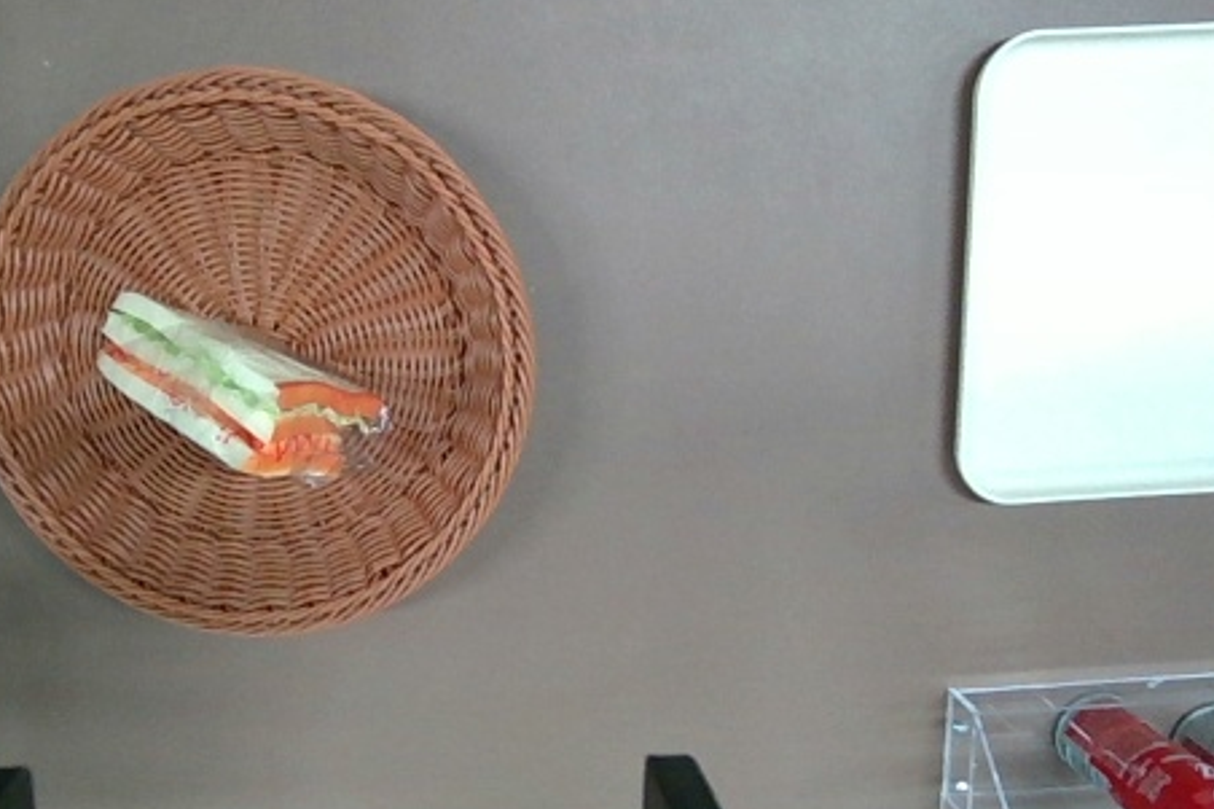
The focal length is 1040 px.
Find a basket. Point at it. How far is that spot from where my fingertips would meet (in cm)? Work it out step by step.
Where the fingertips would meet: at (408, 756), depth ≈ 16.3 cm
Basket: at (259, 200), depth ≈ 56.8 cm
Ahead = object depth - fingertip depth = 56.8 - 16.3 = 40.5 cm
Right of the fingertips ≈ -11.1 cm
Down from the fingertips ≈ -17.4 cm
Straight-line distance = √(ahead² + right² + down²) = √(40.5² + (-11.1)² + (-17.4)²) = 45.5 cm
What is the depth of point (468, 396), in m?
0.569
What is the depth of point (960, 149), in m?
0.581
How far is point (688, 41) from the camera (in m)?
0.567
